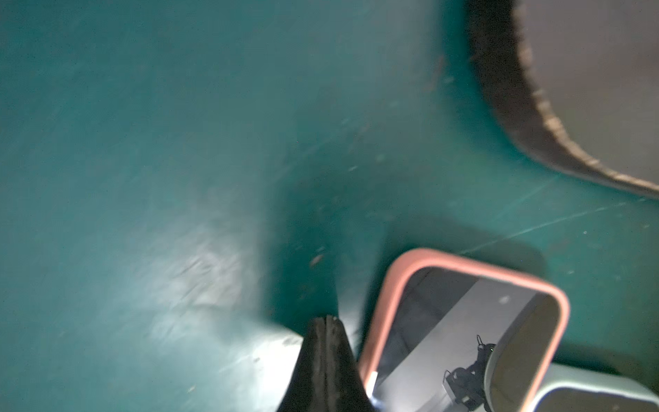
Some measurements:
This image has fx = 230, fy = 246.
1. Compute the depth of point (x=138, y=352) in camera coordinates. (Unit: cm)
8.7 centimeters.
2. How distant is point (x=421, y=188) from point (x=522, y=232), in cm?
4.7 centimeters.
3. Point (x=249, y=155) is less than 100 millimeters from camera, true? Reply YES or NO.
YES.
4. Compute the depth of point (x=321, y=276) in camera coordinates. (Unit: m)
0.089 meters.
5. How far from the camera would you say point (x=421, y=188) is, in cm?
8.6 centimeters.
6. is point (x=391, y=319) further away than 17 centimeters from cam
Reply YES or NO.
NO.
